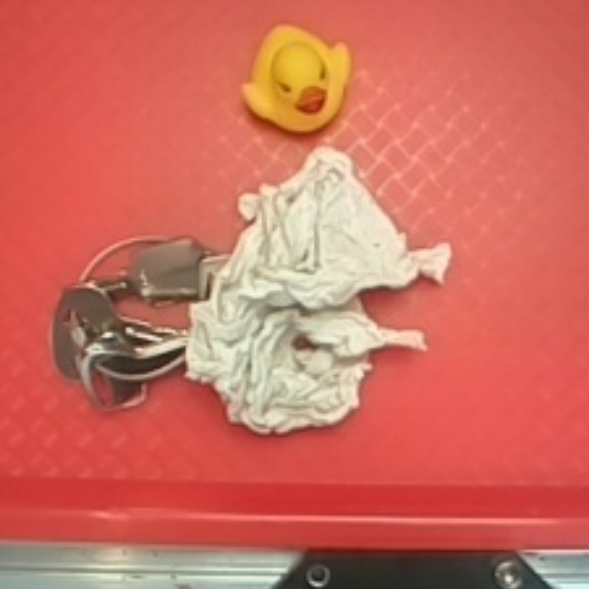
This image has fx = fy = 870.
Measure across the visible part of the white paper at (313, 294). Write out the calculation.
True span ≈ 7.7 cm
Edge pixels: (220, 399), (386, 214)
Span in the image = √((386 − 220)² + (399 − 214)²) = 249 px
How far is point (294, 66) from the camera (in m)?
0.259
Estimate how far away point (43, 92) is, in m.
0.281
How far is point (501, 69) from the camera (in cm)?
28.8
